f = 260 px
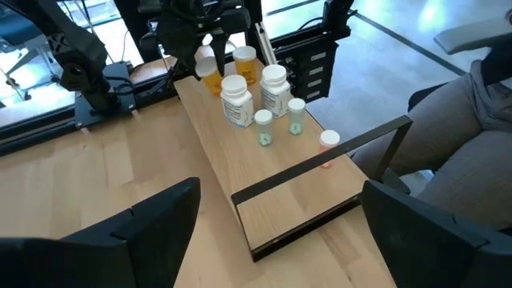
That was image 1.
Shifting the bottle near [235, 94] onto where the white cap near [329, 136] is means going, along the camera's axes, 134 mm to the right, 67 mm down and 53 mm back.
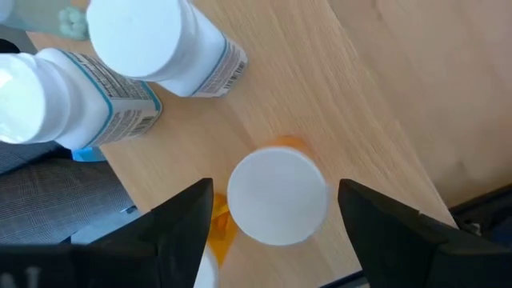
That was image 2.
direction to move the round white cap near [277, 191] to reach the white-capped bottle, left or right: left
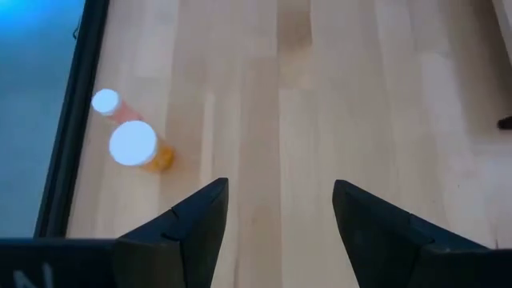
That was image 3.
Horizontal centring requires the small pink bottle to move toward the right.
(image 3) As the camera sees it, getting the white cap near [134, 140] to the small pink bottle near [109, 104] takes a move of 32 mm to the left, 37 mm up and 14 mm forward.
